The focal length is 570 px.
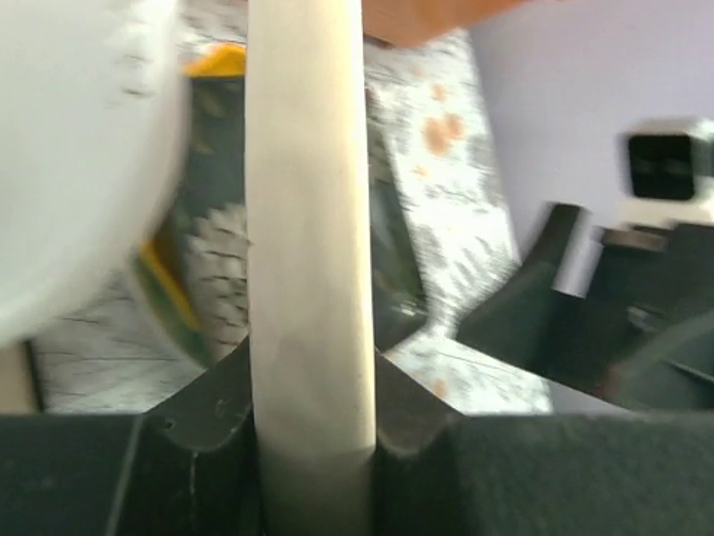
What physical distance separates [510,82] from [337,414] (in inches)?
26.89

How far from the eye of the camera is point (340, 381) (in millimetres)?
71

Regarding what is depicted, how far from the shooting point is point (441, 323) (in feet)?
1.770

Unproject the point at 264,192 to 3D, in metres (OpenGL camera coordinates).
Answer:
(-0.012, 0.009, -0.071)

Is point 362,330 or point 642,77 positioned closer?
point 362,330

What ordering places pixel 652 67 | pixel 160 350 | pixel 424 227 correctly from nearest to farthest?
pixel 160 350, pixel 424 227, pixel 652 67

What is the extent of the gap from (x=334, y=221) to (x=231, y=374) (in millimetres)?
39

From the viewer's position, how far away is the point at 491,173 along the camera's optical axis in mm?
650

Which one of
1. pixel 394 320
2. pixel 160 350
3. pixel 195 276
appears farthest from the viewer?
pixel 394 320

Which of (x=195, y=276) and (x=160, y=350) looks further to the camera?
(x=160, y=350)

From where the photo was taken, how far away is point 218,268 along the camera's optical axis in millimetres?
312

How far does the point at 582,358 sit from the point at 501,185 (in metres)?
0.402

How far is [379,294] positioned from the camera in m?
0.400

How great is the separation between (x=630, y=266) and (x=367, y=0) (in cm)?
27.1

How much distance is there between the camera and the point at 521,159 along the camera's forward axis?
689 mm

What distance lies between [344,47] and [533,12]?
0.670 metres

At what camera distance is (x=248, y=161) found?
0.072 m

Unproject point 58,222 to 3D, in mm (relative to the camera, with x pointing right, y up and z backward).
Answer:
(-117, 18, -214)

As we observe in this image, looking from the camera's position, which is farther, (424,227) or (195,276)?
(424,227)

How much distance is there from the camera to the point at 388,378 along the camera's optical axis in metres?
0.095

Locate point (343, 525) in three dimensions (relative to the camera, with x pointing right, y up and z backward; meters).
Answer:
(-0.002, -0.033, -0.073)

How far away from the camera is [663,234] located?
31.0 cm

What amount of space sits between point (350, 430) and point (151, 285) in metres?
0.255
